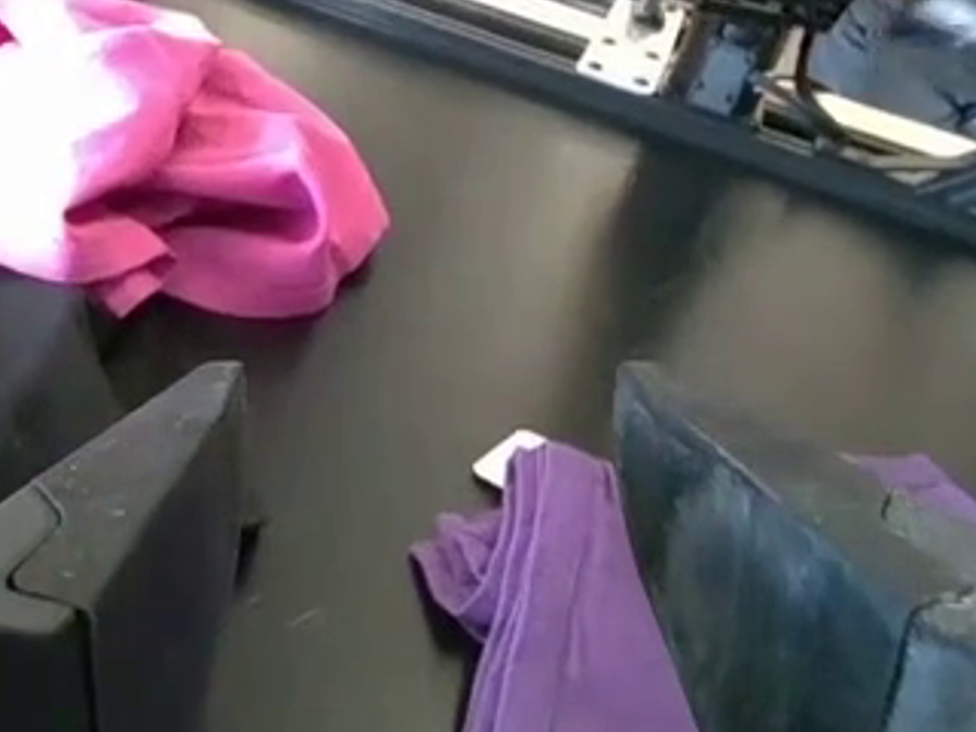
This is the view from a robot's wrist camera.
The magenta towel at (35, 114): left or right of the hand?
left

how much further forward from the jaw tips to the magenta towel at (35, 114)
24.3 cm

